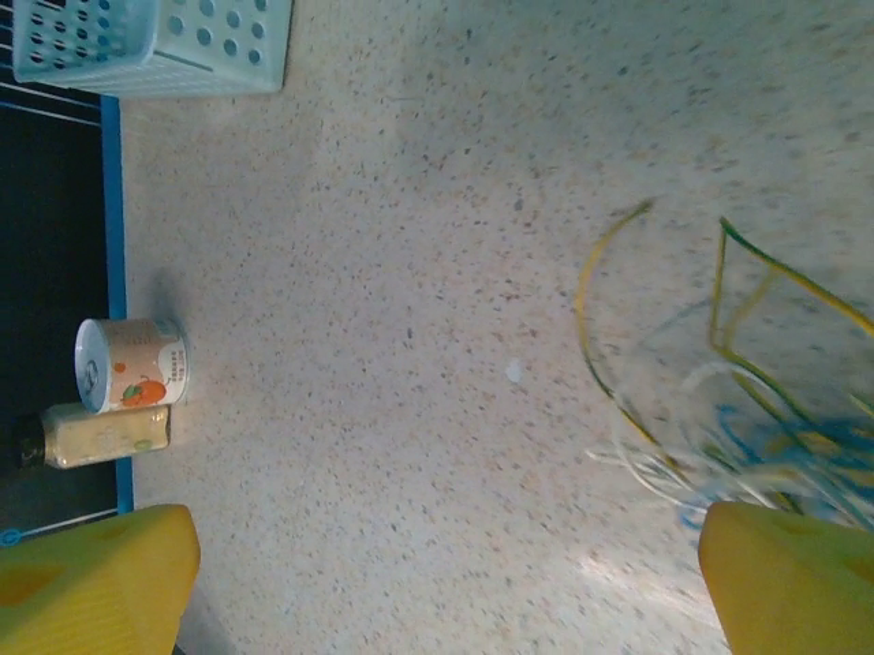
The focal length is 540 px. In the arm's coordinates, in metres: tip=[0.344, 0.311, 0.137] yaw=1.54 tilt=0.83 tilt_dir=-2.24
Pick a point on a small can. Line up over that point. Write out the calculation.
Small can: pixel (131, 362)
Spot straight below the gripper: (679, 428)
Error right in the picture ≈ -0.380 m
Error up in the picture ≈ 0.013 m
Picture right, in the arm's axes = (cos(yaw), sin(yaw)) = (cos(1.54), sin(1.54)) = (0.031, 1.000)
Picture up, in the arm's axes = (-sin(yaw), cos(yaw)) = (-1.000, 0.031)
Move = error right × picture right + error up × picture up = -0.380 × (0.031, 1.000) + 0.013 × (-1.000, 0.031) = (-0.025, -0.380) m
Target = tip + move = (0.344, 0.311) + (-0.025, -0.380) = (0.319, -0.069) m
Length of the move = √((-0.025)² + (-0.380)²) = 0.381 m
Lined up before moving (within 0.02 m)? 0.381 ≥ 0.02, so no
